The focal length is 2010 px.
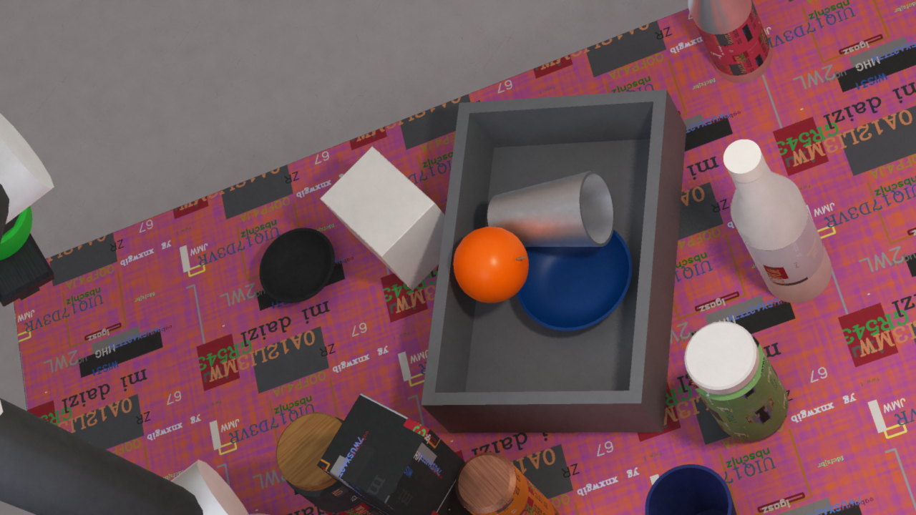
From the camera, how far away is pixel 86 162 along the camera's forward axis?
3.261 metres

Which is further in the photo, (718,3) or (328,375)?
(328,375)

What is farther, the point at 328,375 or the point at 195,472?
the point at 328,375

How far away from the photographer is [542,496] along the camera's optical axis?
5.642 feet

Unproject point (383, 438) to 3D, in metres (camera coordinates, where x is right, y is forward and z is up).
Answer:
(-0.060, 1.609, -0.145)

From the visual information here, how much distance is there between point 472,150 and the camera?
6.156ft

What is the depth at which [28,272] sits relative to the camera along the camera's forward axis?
5.410 feet

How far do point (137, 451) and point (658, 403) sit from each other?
52.2 centimetres

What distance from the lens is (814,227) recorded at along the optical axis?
1.698 m

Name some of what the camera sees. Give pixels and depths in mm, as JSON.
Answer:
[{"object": "bottle", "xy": [776, 227], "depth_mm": 1637}, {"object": "jar", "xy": [736, 380], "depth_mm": 1616}]

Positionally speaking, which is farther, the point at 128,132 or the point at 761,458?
the point at 128,132

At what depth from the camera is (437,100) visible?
121.12 inches

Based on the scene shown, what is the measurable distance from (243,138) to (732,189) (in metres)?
1.471

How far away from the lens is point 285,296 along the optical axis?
193.4 cm

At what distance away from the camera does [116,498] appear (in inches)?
58.78

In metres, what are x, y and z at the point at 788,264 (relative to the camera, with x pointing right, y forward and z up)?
(0.279, 1.692, -0.006)

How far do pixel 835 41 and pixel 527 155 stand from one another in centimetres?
30.7

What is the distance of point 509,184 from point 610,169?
0.100 meters
